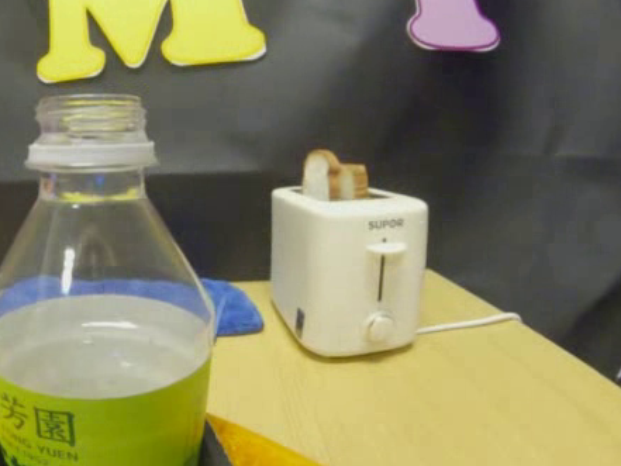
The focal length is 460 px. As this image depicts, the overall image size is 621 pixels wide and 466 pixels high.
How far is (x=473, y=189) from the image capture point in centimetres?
64.1

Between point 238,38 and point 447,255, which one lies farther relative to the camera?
point 447,255

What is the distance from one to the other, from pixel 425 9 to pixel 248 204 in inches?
16.49

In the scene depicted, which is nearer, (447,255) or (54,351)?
(54,351)

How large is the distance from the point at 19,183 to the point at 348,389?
566mm

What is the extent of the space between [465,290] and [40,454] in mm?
604

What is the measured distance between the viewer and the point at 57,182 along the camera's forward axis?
9.1 cm

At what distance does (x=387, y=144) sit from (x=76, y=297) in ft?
1.903

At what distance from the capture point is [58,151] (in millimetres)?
88

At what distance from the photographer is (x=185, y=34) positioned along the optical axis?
570mm

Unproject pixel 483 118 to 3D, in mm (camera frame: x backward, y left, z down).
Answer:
(-618, -274, -176)

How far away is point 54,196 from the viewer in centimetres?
9.2

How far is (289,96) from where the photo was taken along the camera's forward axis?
59.6 centimetres

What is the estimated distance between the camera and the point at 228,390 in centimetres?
36.4

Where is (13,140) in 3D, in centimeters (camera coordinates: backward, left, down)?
(-55.9, 44.0, -16.6)

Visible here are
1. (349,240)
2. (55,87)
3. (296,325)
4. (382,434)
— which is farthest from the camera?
(55,87)

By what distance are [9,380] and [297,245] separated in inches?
15.11

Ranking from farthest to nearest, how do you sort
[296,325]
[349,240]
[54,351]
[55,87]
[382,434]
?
[55,87], [296,325], [349,240], [382,434], [54,351]

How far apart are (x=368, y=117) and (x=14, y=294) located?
22.89 inches

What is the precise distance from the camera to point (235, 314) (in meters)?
0.515

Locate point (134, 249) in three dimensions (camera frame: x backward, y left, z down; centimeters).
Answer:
(-9.6, 4.0, 0.5)

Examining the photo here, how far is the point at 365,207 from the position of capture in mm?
401

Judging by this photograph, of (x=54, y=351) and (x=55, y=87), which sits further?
(x=55, y=87)
